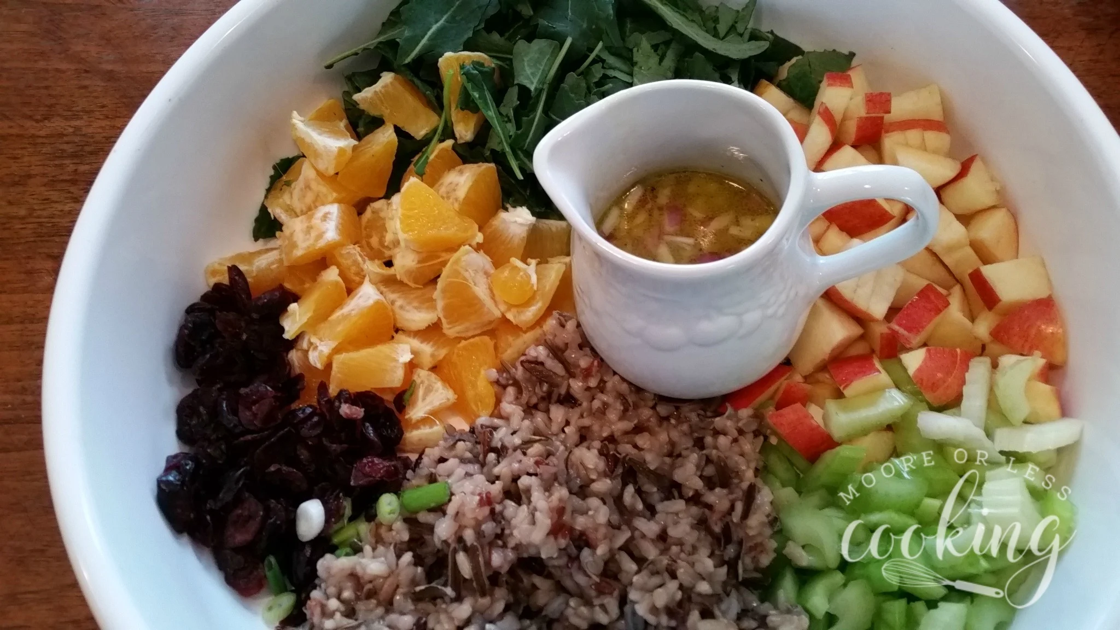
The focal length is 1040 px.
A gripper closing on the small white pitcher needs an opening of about 4.1 inches.
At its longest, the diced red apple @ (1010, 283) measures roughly 0.9 inches.
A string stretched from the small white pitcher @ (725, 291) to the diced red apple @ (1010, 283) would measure 4.1 inches.
